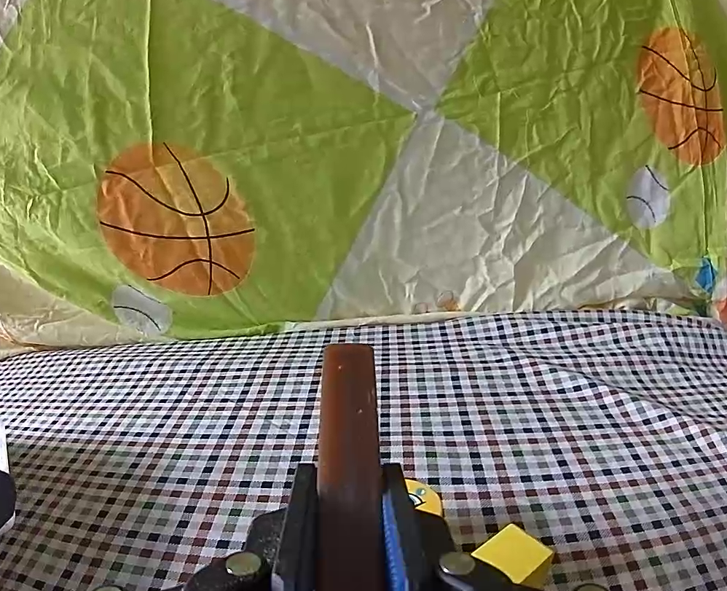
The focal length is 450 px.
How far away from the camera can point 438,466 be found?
24.5cm

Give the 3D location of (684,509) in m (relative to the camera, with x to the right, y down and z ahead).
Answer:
(0.185, 0.112, 0.184)

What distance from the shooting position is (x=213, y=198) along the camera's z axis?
0.388 metres

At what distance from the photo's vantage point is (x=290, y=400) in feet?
1.079

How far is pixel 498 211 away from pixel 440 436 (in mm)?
236

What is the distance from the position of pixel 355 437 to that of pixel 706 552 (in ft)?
0.682

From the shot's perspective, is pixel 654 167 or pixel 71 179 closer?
pixel 71 179

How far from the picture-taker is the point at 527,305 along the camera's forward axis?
1.457ft

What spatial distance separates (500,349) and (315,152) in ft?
0.783

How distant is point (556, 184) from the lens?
1.331ft

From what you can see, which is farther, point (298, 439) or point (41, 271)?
point (41, 271)

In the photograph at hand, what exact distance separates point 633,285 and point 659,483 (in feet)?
0.907

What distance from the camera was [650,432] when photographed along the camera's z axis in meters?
0.257

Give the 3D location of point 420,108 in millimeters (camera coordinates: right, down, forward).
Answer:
(52, -170, 379)

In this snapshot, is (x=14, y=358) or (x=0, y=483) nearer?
(x=0, y=483)

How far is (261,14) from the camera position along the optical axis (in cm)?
33.7

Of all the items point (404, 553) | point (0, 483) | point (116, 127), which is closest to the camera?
point (404, 553)

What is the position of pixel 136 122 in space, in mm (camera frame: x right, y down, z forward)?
(-203, -167, 353)

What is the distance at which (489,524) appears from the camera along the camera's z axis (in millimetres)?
199

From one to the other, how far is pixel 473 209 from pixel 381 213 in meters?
0.087

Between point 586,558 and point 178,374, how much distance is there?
350 mm

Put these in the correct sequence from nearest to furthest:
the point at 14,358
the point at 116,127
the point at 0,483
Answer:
the point at 0,483 → the point at 116,127 → the point at 14,358

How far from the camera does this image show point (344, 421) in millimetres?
116
